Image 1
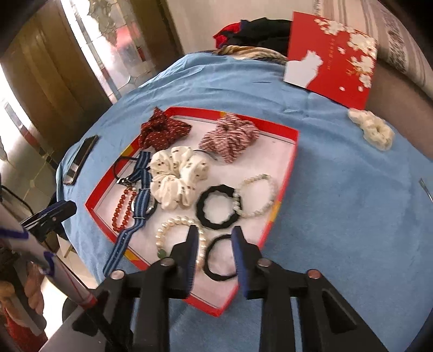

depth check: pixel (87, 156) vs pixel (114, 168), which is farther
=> Of pixel (87, 156) and pixel (114, 168), the one farther from the camera is pixel (87, 156).
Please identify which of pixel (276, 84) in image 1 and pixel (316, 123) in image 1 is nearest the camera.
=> Weighing pixel (276, 84) in image 1 against pixel (316, 123) in image 1 for camera distance, the nearer is pixel (316, 123) in image 1.
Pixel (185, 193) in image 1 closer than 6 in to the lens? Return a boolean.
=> False
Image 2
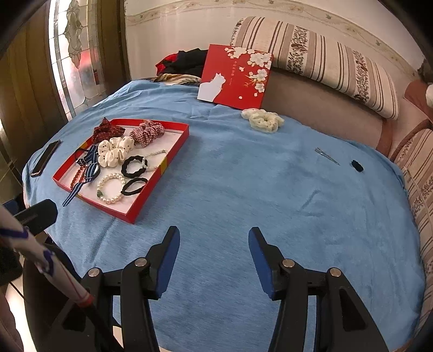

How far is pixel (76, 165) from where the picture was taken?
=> Along the camera's viewing axis, pixel (76, 165) is 12 in out.
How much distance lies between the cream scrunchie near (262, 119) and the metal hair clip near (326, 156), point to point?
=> Going straight from the cream scrunchie near (262, 119) to the metal hair clip near (326, 156) covers 8 in.
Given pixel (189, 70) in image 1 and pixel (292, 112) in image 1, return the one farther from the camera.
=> Of pixel (189, 70) in image 1 and pixel (292, 112) in image 1, the more distant from the viewpoint is pixel (189, 70) in image 1.
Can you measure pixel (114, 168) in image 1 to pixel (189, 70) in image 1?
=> Going straight from pixel (114, 168) in image 1 to pixel (189, 70) in image 1 covers 18 in.
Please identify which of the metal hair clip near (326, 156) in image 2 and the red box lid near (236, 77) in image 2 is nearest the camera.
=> Comparing the metal hair clip near (326, 156) in image 2 with the red box lid near (236, 77) in image 2, the nearer to the camera is the metal hair clip.
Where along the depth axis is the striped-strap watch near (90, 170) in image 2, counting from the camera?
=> The camera is separated from the striped-strap watch near (90, 170) in image 2 by 11 in.
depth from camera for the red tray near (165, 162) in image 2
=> The distance from the camera to the red tray near (165, 162) in image 2 is 12 in.
